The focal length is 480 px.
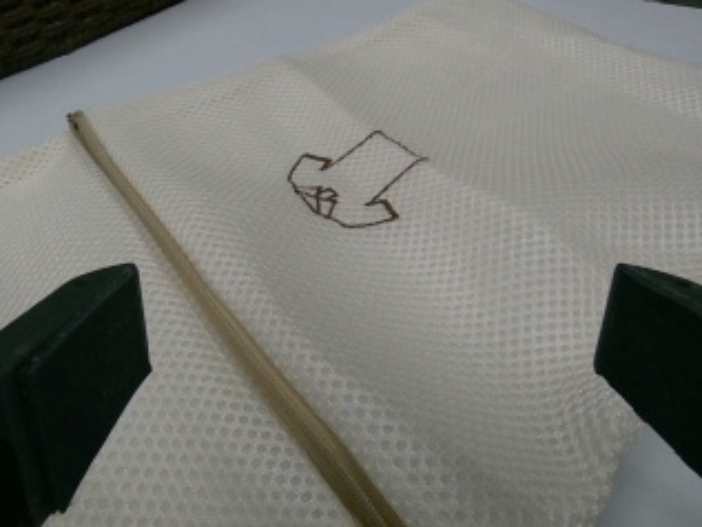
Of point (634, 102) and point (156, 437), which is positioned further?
point (634, 102)

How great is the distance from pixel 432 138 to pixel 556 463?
16.1cm

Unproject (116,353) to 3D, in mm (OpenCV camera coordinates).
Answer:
(-40, 15, 79)

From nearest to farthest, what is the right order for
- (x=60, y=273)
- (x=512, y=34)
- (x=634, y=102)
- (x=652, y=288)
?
(x=652, y=288), (x=60, y=273), (x=634, y=102), (x=512, y=34)

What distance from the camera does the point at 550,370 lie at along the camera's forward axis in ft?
0.506

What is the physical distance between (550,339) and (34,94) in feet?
1.154

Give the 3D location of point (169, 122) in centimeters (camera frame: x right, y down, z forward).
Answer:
(-10.8, -8.4, 28.0)

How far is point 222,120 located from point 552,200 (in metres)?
0.186

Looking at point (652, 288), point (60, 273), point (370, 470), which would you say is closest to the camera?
point (652, 288)

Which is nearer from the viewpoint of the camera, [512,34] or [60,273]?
[60,273]

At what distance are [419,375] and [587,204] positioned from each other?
0.106 m

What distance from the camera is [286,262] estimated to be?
184 mm

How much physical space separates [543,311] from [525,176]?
7.5cm

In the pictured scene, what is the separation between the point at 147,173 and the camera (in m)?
0.228

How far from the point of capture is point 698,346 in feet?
0.244

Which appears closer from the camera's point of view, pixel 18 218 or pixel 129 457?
pixel 129 457

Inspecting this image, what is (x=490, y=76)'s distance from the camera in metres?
0.294

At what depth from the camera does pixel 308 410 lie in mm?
141

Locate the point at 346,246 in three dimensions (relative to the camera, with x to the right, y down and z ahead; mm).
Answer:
(-2, -7, 192)

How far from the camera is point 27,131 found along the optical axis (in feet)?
0.929

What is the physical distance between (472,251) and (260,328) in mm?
84

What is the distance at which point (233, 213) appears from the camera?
201 millimetres

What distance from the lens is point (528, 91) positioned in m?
0.279
